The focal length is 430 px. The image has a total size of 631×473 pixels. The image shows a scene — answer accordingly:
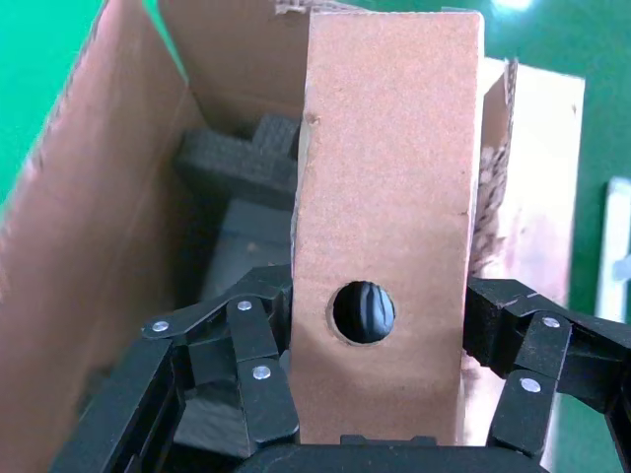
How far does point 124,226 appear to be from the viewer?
1.272 ft

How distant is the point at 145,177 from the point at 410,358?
34.7cm

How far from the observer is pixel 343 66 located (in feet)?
0.40

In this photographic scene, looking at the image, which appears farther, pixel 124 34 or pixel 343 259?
pixel 124 34

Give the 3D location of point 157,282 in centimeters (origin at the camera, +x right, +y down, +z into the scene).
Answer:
(-16.8, 4.9, 46.9)

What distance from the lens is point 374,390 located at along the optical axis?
4.79 inches

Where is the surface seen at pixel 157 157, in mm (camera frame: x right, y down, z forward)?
(-148, -74, 414)

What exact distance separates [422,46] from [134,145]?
31.7cm

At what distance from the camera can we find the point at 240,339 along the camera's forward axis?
0.10 metres

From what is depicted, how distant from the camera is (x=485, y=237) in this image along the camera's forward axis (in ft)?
0.93

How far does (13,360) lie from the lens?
0.971 feet

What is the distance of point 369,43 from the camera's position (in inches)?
4.81

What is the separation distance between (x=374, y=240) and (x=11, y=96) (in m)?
0.54

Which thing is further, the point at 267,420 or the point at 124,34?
the point at 124,34

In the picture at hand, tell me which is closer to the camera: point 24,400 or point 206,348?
point 206,348

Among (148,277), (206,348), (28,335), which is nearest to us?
(206,348)

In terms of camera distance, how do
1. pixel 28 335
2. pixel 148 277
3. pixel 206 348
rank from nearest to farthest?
pixel 206 348 < pixel 28 335 < pixel 148 277

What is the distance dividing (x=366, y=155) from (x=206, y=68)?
0.34 meters

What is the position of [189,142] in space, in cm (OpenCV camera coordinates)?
(-12.3, -9.3, 43.3)

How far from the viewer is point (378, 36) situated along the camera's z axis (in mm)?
122

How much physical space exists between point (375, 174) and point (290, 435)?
0.07m

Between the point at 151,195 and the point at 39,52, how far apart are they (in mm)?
251

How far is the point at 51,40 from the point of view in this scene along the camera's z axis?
0.51 metres
